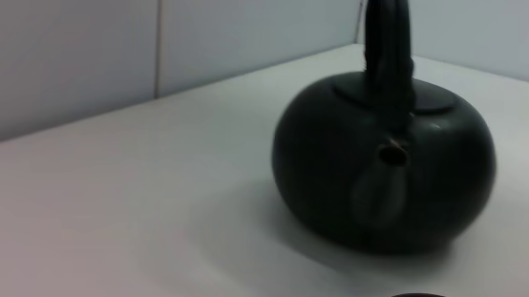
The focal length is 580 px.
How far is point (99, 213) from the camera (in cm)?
34.5
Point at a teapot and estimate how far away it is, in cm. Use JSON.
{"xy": [385, 164], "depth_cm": 24.4}
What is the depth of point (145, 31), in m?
0.51
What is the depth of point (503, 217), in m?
0.40
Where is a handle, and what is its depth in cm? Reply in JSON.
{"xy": [389, 73], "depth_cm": 29.9}
